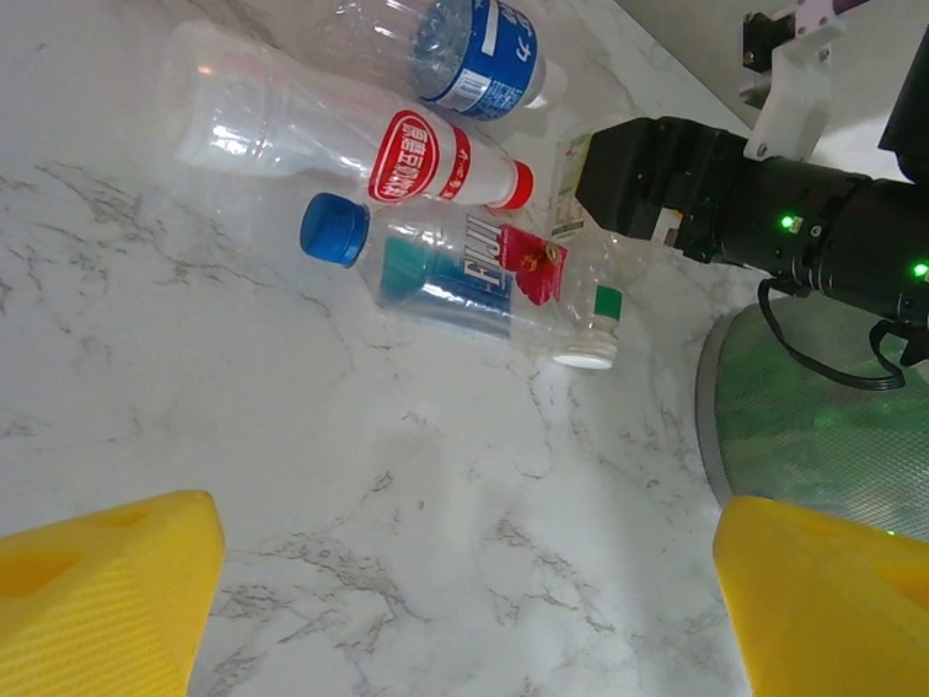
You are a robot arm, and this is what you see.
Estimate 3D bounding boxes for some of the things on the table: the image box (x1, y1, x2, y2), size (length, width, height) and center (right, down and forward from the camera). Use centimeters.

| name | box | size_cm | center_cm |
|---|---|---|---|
| clear plastic bottle | [160, 20, 533, 209] | [19.8, 4.7, 6.3] | [-4.2, -9.2, 28.3] |

